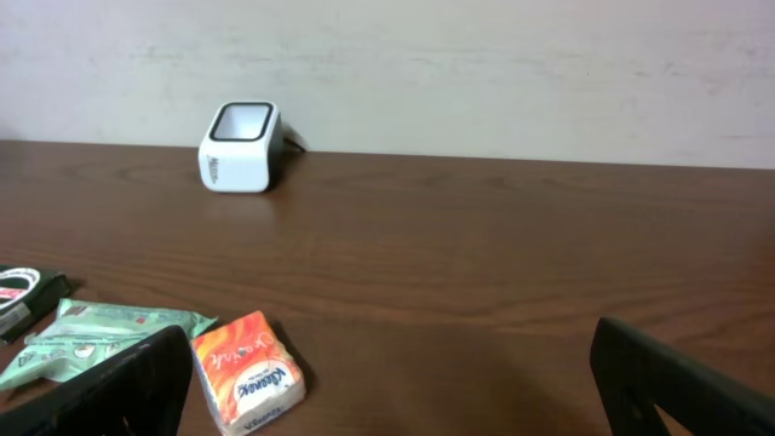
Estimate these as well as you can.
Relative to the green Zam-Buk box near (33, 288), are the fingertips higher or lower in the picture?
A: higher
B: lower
B: lower
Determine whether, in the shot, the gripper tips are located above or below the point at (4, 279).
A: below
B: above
A: below
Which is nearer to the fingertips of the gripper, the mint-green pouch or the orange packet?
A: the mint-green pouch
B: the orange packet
B: the orange packet
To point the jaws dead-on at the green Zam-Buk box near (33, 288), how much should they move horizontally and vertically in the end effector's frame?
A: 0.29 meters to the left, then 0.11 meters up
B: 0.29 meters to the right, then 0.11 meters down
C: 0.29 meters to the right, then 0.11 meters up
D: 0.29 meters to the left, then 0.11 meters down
D: 0.29 meters to the left, then 0.11 meters down
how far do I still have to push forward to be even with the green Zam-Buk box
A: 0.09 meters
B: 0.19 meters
B: 0.19 meters
